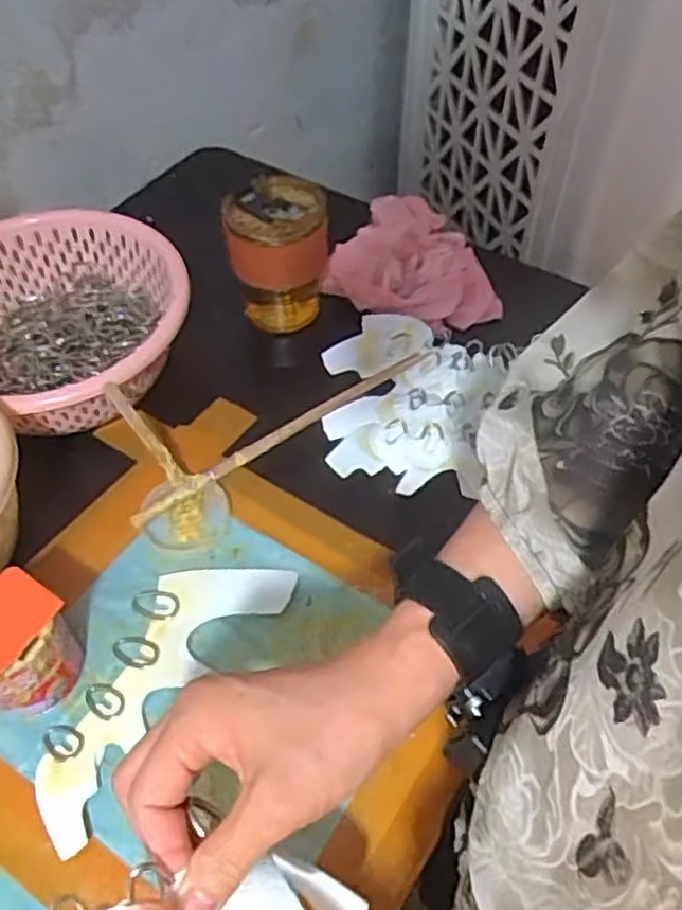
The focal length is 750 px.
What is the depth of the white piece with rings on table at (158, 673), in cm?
49.2
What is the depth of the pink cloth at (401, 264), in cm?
69.0
